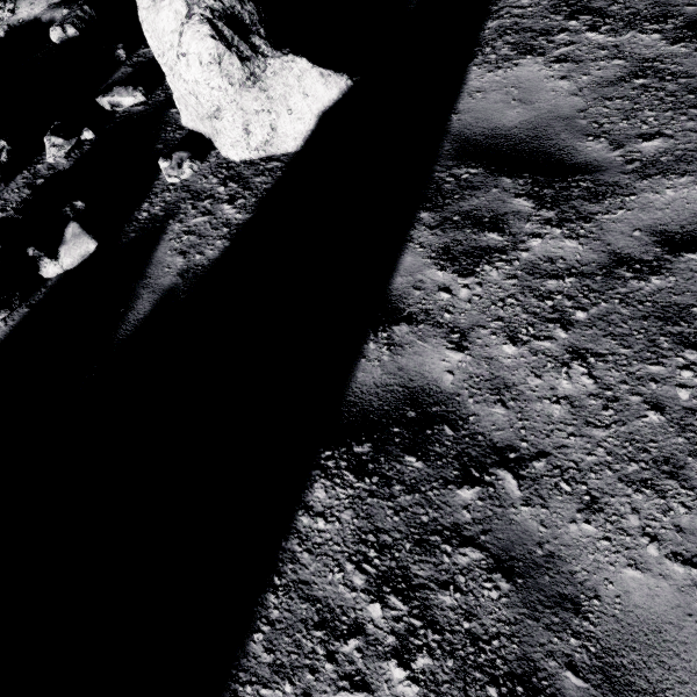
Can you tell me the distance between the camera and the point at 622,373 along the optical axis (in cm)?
249

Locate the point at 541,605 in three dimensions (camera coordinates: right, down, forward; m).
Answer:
(1.07, 1.42, 2.09)

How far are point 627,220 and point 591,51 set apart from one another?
223cm

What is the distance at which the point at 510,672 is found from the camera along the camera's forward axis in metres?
2.00

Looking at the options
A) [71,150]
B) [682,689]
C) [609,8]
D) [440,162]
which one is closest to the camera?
[682,689]

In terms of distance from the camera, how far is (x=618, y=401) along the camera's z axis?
2424 mm

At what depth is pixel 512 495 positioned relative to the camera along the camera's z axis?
7.71 ft

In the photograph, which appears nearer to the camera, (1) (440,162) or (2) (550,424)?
(2) (550,424)

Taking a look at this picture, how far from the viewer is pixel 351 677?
210 cm

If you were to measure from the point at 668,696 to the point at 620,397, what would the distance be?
1502 millimetres

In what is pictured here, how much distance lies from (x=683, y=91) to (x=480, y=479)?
3866 millimetres

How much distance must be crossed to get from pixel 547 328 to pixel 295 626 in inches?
102

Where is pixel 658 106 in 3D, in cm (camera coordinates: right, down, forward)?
(272, -214, 333)

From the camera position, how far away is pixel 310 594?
2.30m

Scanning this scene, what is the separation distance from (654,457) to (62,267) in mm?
5289

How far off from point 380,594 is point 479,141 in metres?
3.94

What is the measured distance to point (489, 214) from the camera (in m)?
3.25

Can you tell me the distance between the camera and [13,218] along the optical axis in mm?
4124

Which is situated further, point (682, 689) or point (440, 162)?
point (440, 162)

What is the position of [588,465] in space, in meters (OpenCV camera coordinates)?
(1.47, 0.71, 2.32)

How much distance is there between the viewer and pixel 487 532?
2287 mm

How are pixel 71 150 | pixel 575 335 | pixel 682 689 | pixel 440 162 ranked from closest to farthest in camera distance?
1. pixel 682 689
2. pixel 575 335
3. pixel 440 162
4. pixel 71 150
